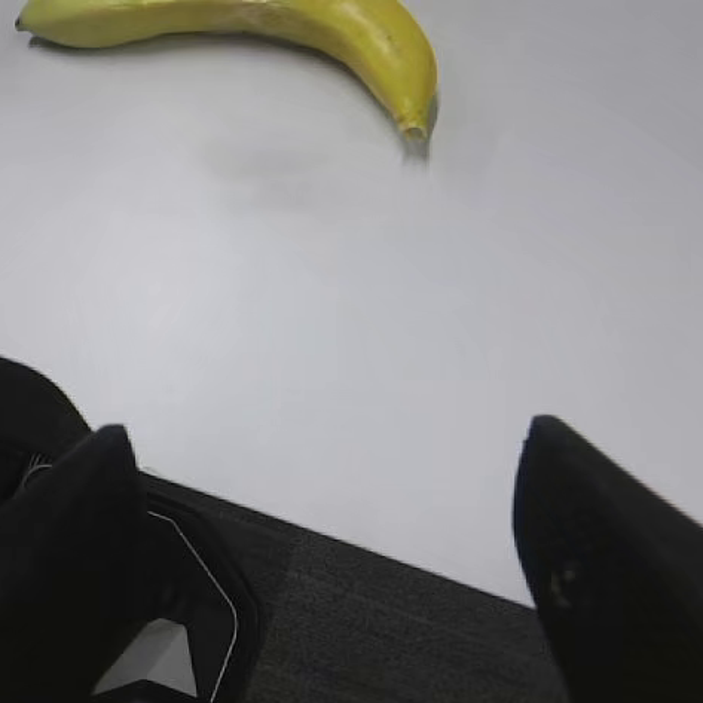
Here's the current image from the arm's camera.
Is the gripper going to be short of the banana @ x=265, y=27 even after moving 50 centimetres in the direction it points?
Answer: Nope
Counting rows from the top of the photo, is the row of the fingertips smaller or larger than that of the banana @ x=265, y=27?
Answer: Larger
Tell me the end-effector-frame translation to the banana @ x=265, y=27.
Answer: Left 0.03 metres, up 0.06 metres and forward 0.27 metres
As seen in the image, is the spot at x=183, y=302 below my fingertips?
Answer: Nope
